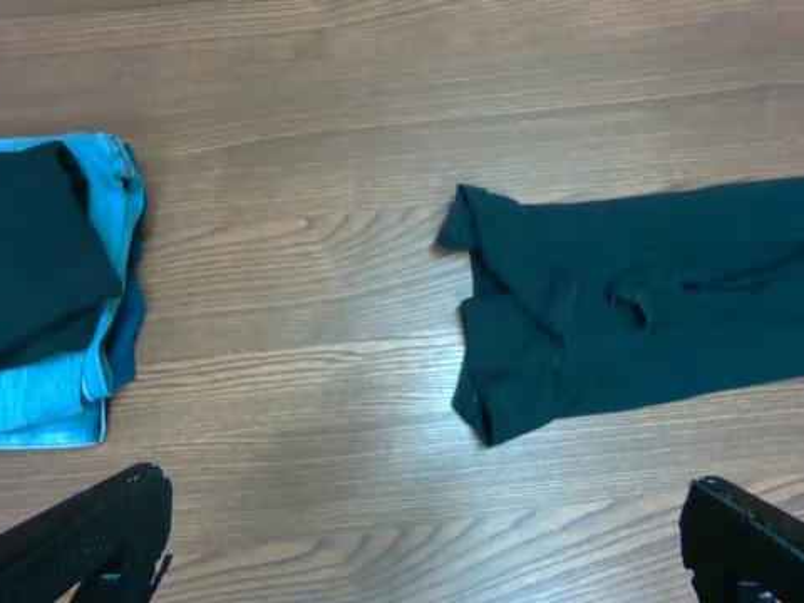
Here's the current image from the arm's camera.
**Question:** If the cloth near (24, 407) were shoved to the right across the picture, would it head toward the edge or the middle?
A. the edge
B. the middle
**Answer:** B.

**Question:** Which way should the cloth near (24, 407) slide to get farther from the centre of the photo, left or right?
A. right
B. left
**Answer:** B.

